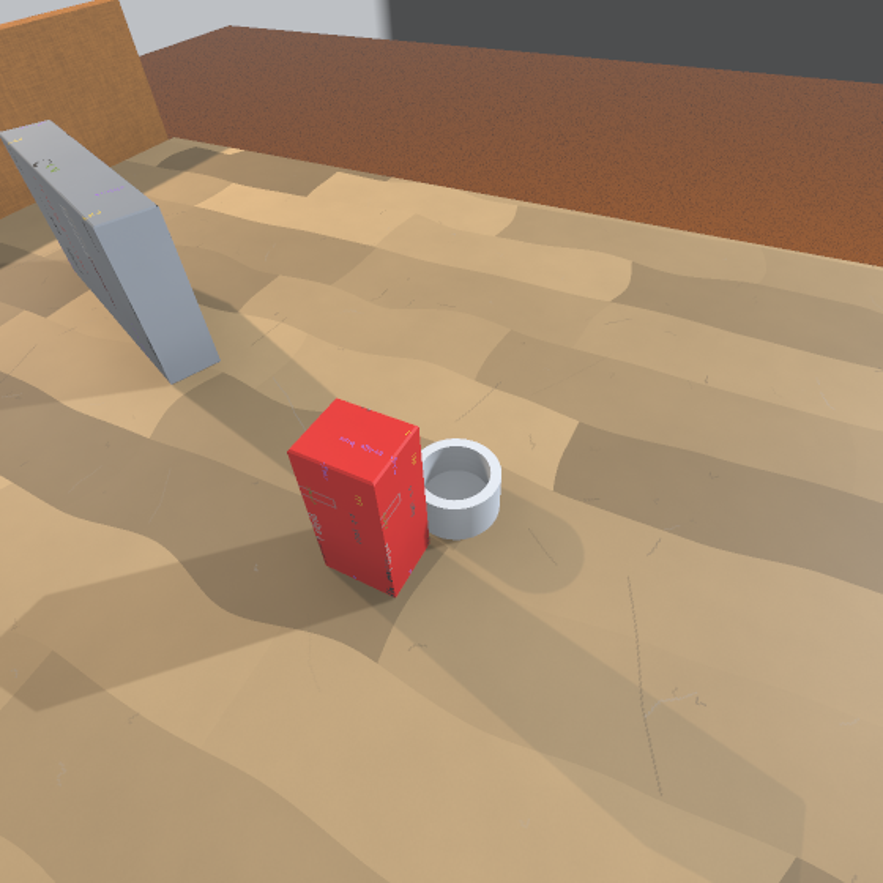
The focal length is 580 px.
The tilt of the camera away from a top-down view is 43 degrees.
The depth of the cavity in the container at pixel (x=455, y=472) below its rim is 1.7 cm.
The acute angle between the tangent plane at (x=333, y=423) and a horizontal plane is 0 degrees.
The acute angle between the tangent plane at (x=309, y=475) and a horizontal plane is 90 degrees.
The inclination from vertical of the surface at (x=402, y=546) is 0 degrees.
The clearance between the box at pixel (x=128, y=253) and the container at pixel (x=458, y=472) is 15.8 cm.
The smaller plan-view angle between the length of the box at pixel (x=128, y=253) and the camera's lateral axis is 49 degrees.
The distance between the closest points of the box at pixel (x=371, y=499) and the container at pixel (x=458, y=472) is 0.5 cm.
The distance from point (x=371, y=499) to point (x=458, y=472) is 9.1 cm.
